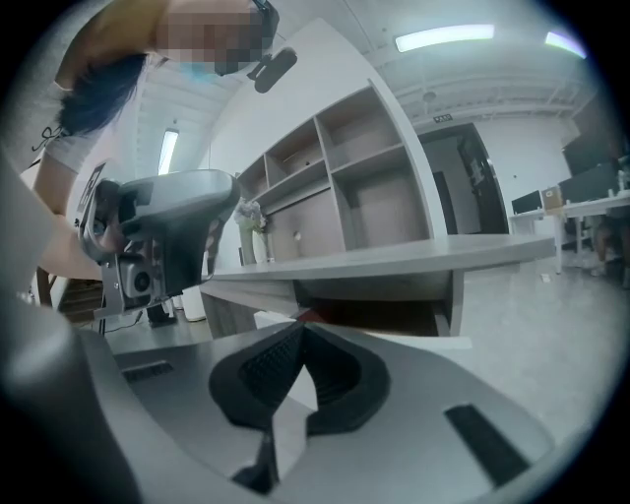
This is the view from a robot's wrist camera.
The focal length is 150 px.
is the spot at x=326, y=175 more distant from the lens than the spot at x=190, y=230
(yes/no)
yes
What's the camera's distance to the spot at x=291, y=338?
9.2 centimetres
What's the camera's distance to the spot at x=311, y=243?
71.3 centimetres
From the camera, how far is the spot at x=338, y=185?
50.5 centimetres
